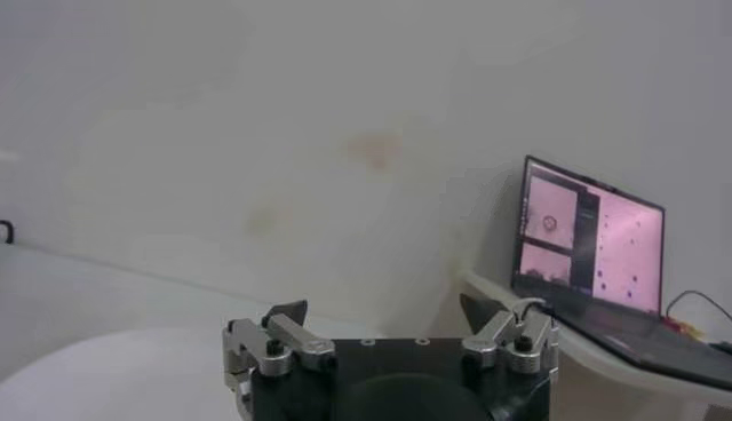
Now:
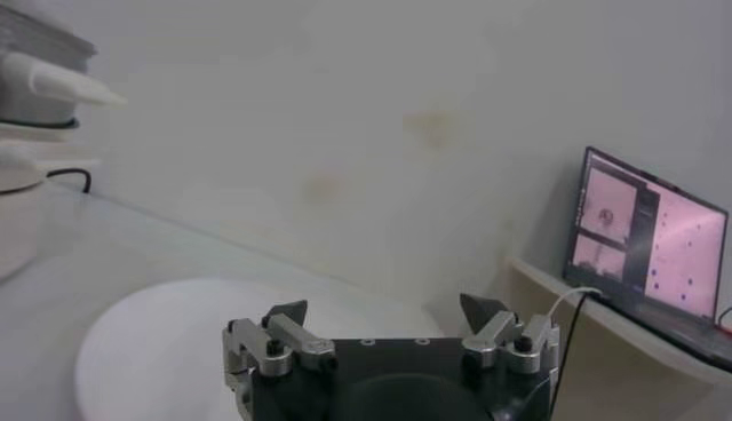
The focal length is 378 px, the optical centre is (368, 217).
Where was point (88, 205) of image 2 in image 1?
[13, 255]
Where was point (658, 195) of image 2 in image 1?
[598, 197]
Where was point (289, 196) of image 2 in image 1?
[232, 228]
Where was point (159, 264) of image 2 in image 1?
[86, 316]
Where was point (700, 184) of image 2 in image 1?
[637, 183]
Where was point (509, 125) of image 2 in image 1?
[449, 140]
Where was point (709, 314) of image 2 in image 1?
[655, 308]
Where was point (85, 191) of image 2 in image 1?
[8, 242]
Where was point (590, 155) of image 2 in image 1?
[530, 163]
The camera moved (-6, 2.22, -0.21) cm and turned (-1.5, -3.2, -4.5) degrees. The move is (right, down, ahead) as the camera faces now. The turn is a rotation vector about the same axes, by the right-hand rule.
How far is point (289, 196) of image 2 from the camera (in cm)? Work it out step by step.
In image 1: (232, 228)
Lens distortion: small
Without the rotation = (232, 228) rotated by (1.5, 3.2, 4.5) degrees = (255, 208)
Parallax in x = 255 − 289 = -34 px
Pixels from centre = 255 − 368 = -113 px
Depth = (focal length × move right − pixels from centre × move ahead) ÷ parallax = (378 × (-6) − (-113) × (-0.21)) ÷ (-34) = (-2268 − 23.73) ÷ (-34) = -2291.73 ÷ (-34) = 67.4 cm
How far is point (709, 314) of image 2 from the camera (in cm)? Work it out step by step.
In image 1: (655, 308)
Lens distortion: small
Without the rotation = (655, 308) rotated by (1.5, 3.2, 4.5) degrees = (679, 325)
Parallax in x = 679 − 709 = -30 px
Pixels from centre = 679 − 368 = 311 px
Depth = (focal length × move right − pixels from centre × move ahead) ÷ parallax = (378 × (-6) − 311 × (-0.21)) ÷ (-30) = (-2268 − (-65.31)) ÷ (-30) = -2202.69 ÷ (-30) = 73.4 cm
